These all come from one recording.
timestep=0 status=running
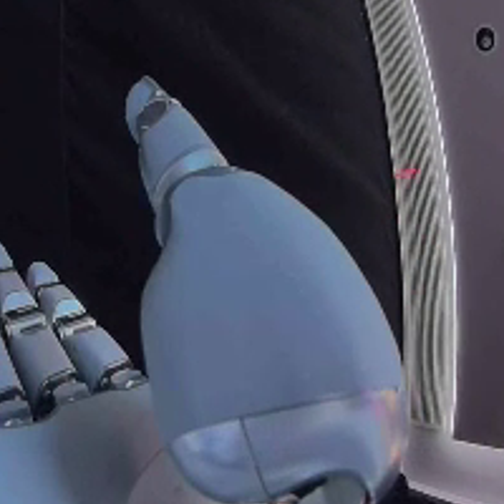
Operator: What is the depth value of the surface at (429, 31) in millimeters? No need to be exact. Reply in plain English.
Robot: That's 1112 mm.
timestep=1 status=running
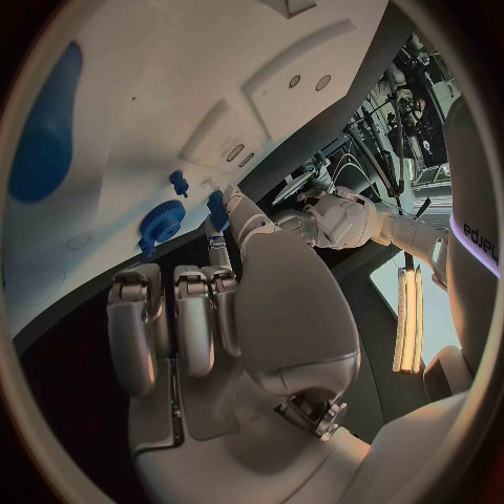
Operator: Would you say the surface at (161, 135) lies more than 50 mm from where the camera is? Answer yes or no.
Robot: Yes.
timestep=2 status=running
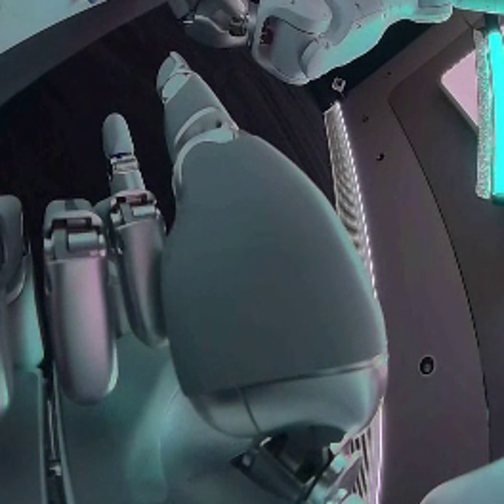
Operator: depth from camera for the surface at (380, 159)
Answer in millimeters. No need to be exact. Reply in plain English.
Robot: The camera is 1871 mm from the surface at (380, 159).
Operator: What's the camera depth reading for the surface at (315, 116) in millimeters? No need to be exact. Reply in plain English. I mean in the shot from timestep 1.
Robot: 187 mm or so.
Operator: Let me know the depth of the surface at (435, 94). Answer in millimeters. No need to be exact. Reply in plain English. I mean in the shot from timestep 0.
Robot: Around 1118 mm.
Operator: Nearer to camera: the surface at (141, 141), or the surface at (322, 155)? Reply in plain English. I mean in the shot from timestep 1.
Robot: I'd say the surface at (141, 141).
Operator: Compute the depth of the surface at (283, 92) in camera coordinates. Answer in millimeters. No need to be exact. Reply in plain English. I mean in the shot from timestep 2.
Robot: Estimated at 1949 mm.
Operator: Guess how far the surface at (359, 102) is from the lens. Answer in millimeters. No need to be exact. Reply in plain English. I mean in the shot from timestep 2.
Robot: Around 2318 mm.
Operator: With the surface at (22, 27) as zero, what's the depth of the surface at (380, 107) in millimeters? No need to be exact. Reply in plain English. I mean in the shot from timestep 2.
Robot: Approximately 1949 mm.
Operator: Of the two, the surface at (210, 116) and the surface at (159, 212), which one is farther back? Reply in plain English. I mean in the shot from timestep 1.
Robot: The surface at (159, 212), it's more distant.
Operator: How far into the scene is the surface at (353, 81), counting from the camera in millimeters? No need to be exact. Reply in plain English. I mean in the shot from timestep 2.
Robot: Around 2430 mm.
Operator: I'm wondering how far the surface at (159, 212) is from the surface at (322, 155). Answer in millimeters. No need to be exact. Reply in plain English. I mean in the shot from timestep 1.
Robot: Approximately 1346 mm.
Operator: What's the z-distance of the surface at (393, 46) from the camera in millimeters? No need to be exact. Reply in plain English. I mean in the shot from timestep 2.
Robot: Roughly 2201 mm from the viewpoint.
